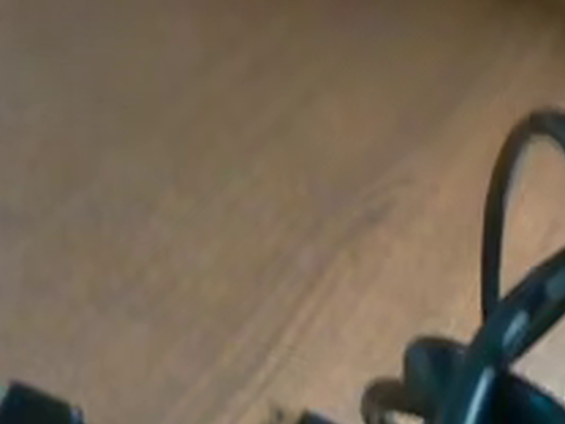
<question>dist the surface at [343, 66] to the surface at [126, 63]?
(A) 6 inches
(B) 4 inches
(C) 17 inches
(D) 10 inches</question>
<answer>(A)</answer>
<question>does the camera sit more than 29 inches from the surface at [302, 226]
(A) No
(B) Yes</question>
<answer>(A)</answer>
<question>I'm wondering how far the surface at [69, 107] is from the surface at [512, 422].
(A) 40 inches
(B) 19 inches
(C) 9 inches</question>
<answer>(B)</answer>
